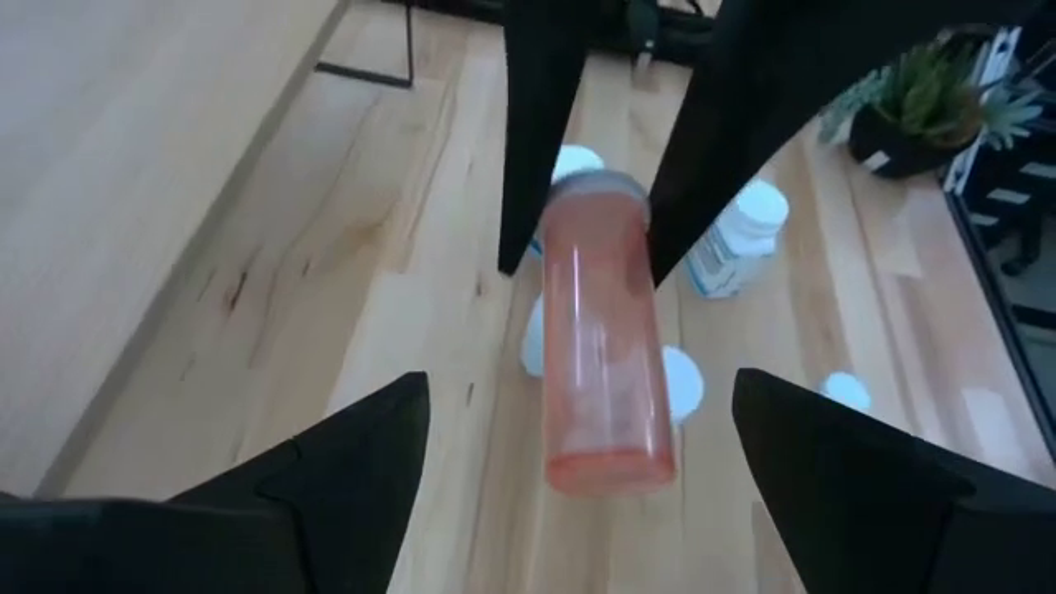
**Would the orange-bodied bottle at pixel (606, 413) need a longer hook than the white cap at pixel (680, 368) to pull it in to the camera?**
No

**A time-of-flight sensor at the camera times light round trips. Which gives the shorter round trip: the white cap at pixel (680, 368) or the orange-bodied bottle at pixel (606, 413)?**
The orange-bodied bottle

